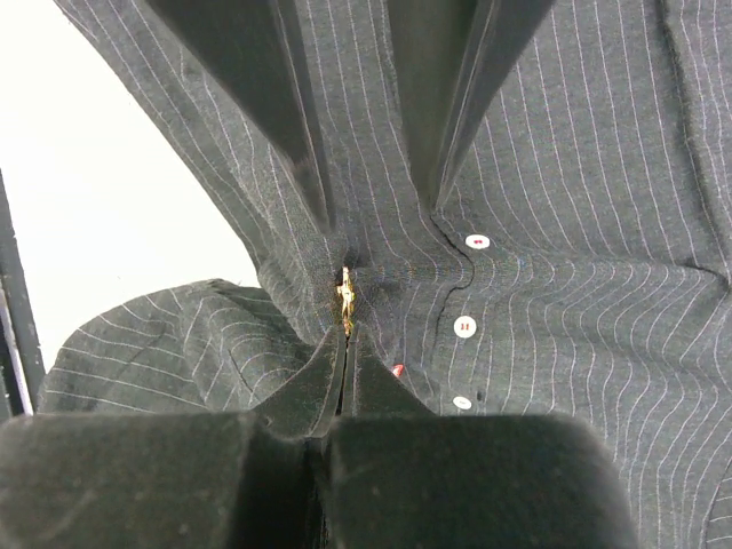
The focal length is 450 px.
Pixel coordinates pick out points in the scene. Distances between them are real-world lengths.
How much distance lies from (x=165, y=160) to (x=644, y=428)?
33.0cm

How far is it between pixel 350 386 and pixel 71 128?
0.974 ft

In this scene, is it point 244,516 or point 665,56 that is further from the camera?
point 665,56

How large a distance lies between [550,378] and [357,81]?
0.613 ft

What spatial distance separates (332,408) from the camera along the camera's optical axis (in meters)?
0.082

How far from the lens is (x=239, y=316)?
0.238 m

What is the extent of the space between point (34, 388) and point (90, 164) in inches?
6.86

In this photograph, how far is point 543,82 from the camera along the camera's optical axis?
23.7 centimetres

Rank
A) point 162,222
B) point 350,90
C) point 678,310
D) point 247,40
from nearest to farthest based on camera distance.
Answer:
point 247,40 < point 350,90 < point 678,310 < point 162,222

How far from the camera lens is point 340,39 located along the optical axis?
224 mm

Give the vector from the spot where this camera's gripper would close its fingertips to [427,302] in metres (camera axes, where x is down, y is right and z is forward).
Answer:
(-0.006, 0.036, 0.086)

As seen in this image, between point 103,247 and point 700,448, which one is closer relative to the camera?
point 700,448

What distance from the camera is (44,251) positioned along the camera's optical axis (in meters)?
0.306

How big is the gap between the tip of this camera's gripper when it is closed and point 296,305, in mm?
81

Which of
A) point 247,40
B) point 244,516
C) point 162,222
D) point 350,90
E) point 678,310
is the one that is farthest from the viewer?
point 162,222

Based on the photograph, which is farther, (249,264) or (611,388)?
(249,264)

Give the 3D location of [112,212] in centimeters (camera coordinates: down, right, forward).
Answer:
(-4.3, -17.1, 29.6)

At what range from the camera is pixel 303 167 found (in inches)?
3.28

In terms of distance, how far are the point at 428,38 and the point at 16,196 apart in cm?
33.2

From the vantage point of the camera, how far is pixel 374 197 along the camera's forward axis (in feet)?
0.766

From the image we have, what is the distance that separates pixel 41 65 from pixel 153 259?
0.458 feet

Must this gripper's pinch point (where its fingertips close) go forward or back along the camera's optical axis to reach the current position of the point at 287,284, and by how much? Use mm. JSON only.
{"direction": "forward", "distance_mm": 83}

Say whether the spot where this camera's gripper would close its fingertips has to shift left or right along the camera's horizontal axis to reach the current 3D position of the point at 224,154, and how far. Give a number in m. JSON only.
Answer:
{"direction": "left", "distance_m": 0.068}

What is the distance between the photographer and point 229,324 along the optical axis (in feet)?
0.765

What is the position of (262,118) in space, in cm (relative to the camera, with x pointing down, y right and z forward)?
(-2.5, -1.7, 7.1)

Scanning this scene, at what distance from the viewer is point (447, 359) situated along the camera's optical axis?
0.798 ft

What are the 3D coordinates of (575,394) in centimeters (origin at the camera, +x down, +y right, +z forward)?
(6.4, 11.3, 24.4)
